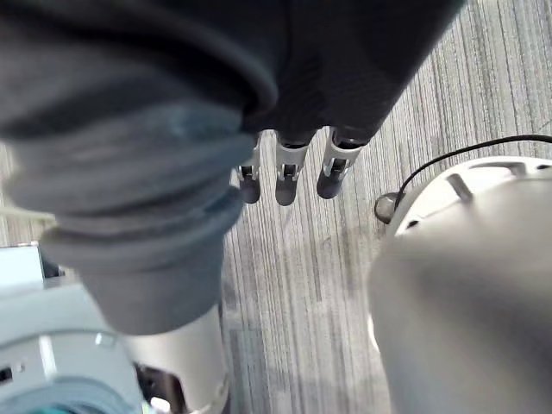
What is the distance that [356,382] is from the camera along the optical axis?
60.5 centimetres

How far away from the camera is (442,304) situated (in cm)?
16.0

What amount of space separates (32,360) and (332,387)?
58.5cm

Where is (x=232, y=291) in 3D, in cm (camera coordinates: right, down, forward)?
(-9.4, 19.2, 67.7)

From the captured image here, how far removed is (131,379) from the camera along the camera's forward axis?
42.9cm

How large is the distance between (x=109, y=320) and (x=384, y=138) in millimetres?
598

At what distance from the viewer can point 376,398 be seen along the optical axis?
595mm

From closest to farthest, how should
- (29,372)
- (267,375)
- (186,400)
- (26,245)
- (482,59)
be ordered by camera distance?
(186,400) < (29,372) < (482,59) < (267,375) < (26,245)

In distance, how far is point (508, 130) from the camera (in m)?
0.488

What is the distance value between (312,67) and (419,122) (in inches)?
22.76

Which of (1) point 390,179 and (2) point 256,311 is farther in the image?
(2) point 256,311

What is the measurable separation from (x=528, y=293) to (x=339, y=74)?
0.153 m

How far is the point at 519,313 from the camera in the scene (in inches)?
4.93

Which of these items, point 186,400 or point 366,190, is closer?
point 186,400

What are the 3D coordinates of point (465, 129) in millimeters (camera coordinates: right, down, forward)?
(387, -174, 508)

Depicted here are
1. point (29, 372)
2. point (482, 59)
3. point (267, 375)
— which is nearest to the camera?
point (29, 372)

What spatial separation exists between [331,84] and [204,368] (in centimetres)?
8.4

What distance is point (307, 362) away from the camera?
24.95 inches

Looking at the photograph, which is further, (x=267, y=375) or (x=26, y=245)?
(x=26, y=245)

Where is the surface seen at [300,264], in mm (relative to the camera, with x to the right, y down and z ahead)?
(76, 110, 621)

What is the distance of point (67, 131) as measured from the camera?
0.045 m

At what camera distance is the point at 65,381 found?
1.136ft

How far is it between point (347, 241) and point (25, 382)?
1.861ft
